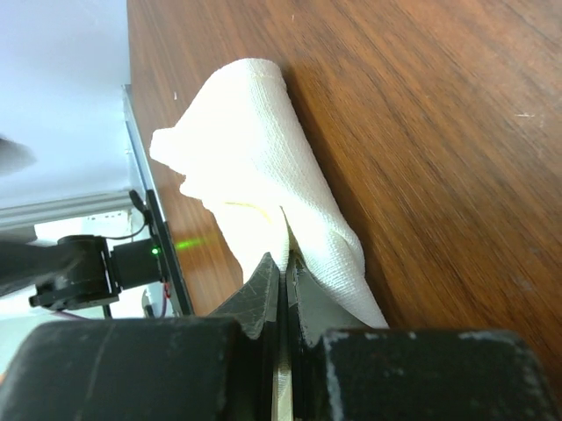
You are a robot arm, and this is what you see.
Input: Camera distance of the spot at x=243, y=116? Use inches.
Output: 4.7
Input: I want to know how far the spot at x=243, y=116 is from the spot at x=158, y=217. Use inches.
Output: 15.9
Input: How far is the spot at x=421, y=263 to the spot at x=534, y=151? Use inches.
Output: 1.6
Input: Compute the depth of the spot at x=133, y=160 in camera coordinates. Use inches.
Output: 24.3
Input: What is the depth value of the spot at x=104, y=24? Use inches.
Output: 18.6
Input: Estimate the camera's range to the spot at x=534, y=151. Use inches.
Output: 2.6
